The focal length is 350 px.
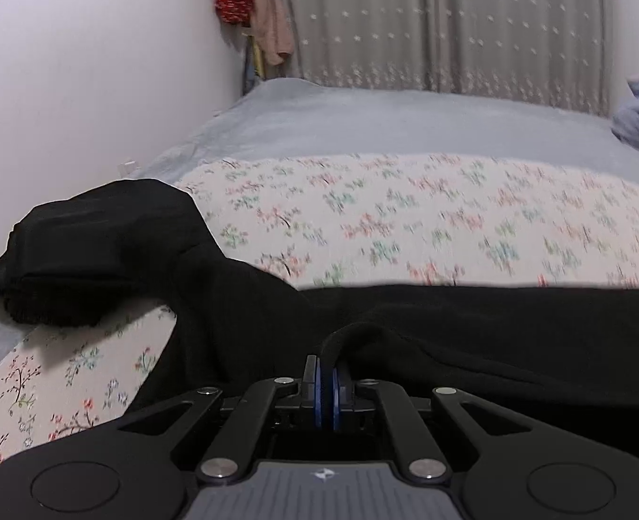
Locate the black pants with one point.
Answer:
(478, 330)

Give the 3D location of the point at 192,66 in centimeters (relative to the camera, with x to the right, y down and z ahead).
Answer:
(-66.5, -102.5, 155.9)

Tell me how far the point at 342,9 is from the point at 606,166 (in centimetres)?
181.9

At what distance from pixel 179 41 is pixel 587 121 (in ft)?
5.87

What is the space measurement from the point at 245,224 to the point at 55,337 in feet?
0.79

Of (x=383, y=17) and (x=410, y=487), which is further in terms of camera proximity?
(x=383, y=17)

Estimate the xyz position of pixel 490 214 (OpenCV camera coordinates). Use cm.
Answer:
(18.9, -5.2, 35.6)

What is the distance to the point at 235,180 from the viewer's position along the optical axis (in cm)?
49.6

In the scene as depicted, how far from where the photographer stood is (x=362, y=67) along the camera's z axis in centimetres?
188.1

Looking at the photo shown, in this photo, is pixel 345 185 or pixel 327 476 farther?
pixel 345 185

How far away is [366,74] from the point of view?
1.90m

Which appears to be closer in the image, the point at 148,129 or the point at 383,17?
the point at 148,129

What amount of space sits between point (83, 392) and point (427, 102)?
0.98 metres

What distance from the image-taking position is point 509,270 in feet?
0.92

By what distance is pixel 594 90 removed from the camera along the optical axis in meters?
1.48

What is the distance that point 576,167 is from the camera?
1.621ft

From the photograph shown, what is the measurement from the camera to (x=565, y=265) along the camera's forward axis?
0.903 feet

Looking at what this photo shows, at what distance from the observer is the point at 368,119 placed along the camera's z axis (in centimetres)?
74.0
